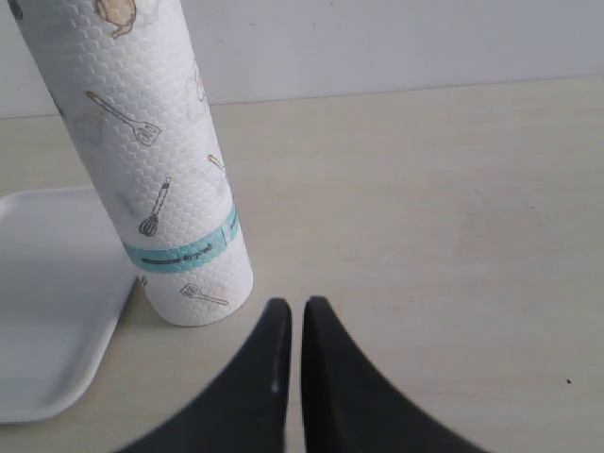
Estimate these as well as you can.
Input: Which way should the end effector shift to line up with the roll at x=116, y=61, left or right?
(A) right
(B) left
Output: (B) left
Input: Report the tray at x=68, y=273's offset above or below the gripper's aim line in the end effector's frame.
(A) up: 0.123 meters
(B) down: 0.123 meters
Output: (B) down: 0.123 meters
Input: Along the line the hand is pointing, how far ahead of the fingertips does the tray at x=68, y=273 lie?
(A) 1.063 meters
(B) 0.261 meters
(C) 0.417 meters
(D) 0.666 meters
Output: (B) 0.261 meters
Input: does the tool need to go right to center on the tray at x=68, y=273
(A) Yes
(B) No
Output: (B) No
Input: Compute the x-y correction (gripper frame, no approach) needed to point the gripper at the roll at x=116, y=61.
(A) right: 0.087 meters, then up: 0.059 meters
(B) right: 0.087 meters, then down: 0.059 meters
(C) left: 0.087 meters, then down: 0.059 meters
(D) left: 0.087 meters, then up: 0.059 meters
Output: (D) left: 0.087 meters, then up: 0.059 meters
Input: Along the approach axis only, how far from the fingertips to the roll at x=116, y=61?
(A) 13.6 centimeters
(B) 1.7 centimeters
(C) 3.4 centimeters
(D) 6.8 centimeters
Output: (A) 13.6 centimeters
